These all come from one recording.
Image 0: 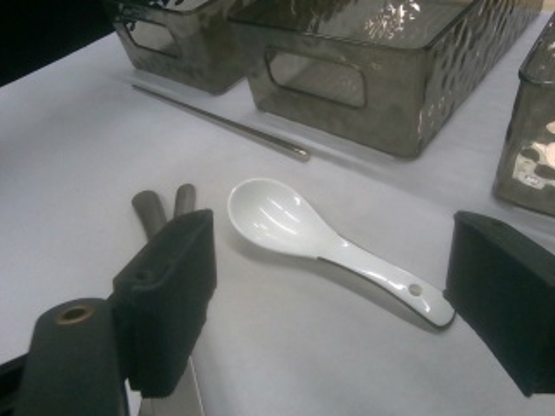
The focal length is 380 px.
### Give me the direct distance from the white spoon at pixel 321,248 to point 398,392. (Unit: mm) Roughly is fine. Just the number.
81

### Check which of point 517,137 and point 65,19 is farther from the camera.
point 65,19

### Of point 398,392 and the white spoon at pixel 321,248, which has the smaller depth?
point 398,392

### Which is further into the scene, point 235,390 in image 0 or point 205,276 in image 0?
point 235,390 in image 0

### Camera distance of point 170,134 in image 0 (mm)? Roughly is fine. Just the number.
327

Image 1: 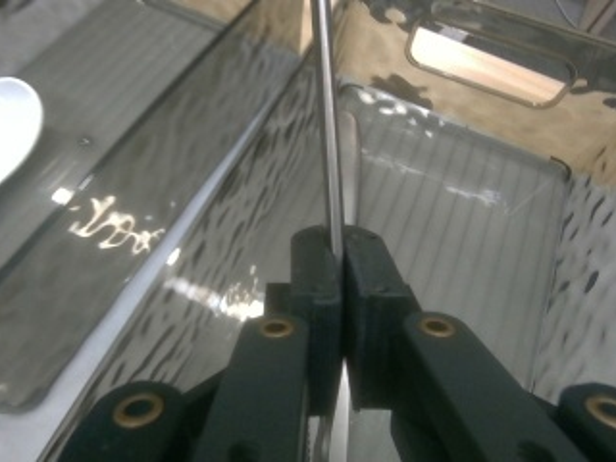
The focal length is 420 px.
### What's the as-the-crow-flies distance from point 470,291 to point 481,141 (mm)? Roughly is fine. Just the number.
99

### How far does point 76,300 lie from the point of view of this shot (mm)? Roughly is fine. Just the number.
170

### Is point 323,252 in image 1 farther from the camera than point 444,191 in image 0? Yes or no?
no

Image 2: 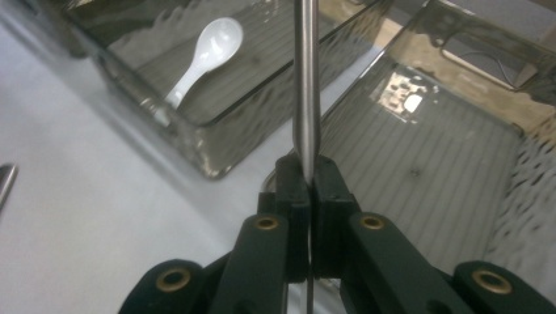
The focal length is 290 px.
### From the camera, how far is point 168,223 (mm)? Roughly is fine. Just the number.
209

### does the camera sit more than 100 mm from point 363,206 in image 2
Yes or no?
yes

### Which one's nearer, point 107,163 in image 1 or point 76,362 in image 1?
point 107,163 in image 1

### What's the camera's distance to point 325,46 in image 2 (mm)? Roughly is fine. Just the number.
227

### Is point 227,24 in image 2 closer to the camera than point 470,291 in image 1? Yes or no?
no

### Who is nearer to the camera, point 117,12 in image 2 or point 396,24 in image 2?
point 117,12 in image 2

